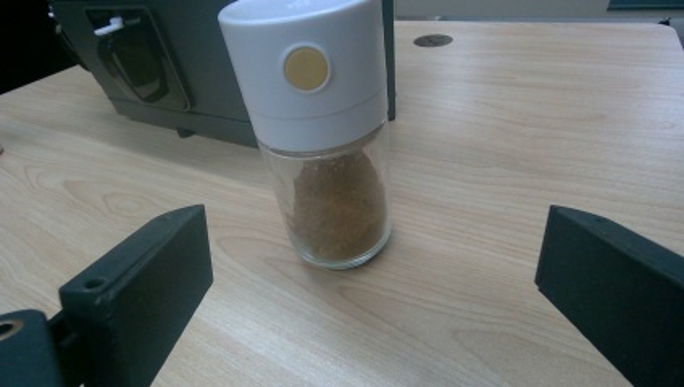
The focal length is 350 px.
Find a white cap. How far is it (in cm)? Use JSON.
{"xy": [305, 44], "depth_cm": 10.4}
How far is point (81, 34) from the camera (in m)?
0.31
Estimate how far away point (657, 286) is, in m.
0.06
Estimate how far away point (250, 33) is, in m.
0.10
